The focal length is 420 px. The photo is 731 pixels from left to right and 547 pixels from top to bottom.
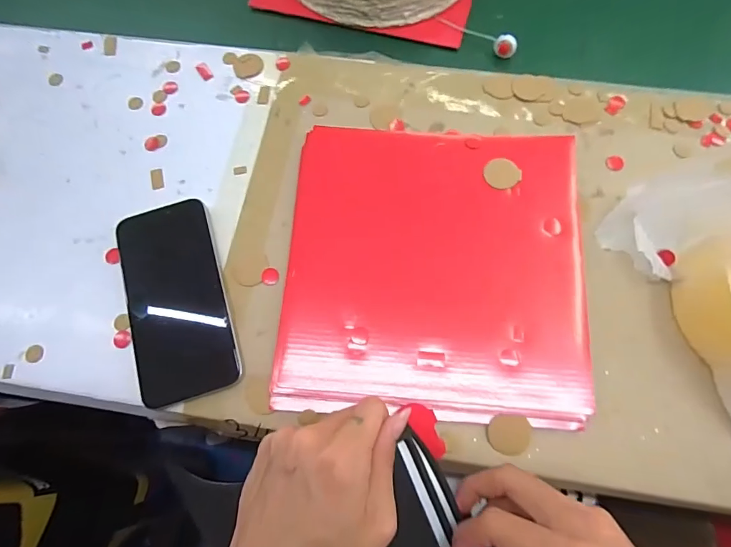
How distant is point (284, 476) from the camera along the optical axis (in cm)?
21.2

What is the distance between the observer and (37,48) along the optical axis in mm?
415

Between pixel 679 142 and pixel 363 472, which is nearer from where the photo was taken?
pixel 363 472

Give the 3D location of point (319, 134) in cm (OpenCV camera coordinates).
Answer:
(-4.0, -12.2, 36.3)

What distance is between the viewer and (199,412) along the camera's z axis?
308mm

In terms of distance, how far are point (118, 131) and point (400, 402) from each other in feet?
1.15

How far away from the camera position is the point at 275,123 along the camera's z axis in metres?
0.38

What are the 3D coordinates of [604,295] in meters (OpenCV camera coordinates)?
(0.186, 0.017, 0.323)

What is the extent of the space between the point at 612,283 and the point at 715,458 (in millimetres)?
135

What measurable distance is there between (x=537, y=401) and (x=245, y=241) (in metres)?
0.26

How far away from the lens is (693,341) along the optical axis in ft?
1.00

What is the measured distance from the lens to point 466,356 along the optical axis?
0.991ft

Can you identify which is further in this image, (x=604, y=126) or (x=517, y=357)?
(x=604, y=126)

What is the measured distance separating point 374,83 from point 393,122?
0.158 feet

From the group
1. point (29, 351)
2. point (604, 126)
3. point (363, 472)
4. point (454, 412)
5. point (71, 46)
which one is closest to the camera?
point (363, 472)

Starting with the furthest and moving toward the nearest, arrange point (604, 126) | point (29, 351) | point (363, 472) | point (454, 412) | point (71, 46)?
point (71, 46), point (604, 126), point (29, 351), point (454, 412), point (363, 472)

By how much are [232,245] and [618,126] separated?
349 millimetres

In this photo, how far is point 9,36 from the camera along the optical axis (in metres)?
0.42

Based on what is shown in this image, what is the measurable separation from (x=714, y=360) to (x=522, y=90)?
0.27 meters

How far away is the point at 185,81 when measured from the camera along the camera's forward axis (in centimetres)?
40.2

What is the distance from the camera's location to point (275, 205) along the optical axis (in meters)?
0.35

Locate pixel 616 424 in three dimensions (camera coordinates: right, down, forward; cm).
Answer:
(18.0, 10.9, 29.8)
